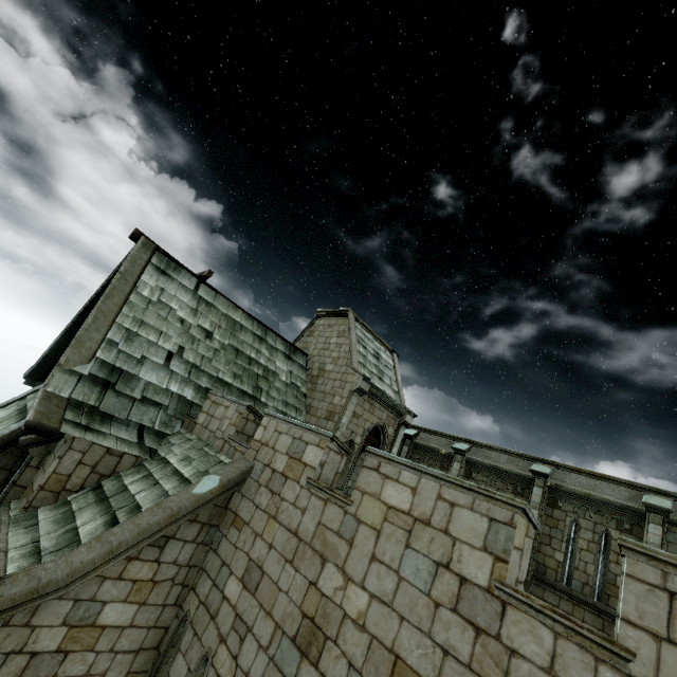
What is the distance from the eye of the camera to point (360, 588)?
14.6ft

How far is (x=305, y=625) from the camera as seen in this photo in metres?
4.64

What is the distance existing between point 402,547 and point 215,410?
259 inches

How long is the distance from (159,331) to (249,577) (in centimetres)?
792

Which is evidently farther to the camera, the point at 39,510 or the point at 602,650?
the point at 39,510

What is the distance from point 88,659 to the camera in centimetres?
541

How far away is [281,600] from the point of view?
508 cm

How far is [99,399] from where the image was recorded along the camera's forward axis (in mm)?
8633

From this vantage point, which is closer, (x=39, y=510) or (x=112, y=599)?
(x=112, y=599)

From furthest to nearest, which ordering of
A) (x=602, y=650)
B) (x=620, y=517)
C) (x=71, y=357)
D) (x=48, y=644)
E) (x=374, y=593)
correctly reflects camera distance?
1. (x=620, y=517)
2. (x=71, y=357)
3. (x=48, y=644)
4. (x=374, y=593)
5. (x=602, y=650)

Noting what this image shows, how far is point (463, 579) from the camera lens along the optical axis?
12.4 ft

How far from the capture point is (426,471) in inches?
184

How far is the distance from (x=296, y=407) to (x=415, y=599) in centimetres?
1104

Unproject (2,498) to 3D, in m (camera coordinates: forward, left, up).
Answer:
(7.24, 7.19, -3.43)

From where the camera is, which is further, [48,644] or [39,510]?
[39,510]

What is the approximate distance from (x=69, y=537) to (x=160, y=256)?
9147 millimetres

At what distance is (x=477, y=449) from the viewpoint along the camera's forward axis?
1734cm

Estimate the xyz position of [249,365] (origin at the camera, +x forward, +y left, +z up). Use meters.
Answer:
(13.47, 3.56, -1.07)

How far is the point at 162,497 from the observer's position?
6.73 metres

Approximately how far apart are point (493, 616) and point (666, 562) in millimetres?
1641

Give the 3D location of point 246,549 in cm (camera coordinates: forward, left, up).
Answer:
(603, 163, -376)

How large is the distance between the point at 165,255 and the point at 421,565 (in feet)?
41.1

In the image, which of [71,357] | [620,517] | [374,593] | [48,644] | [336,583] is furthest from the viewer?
[620,517]
